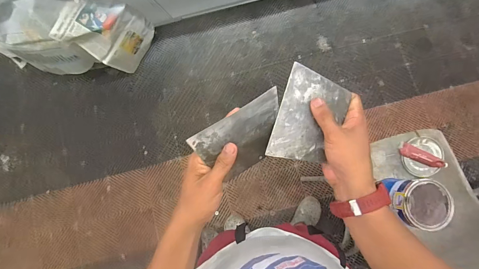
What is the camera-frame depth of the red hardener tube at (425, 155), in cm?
106.4
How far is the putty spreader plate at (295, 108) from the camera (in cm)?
41.6
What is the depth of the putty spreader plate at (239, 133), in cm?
40.2
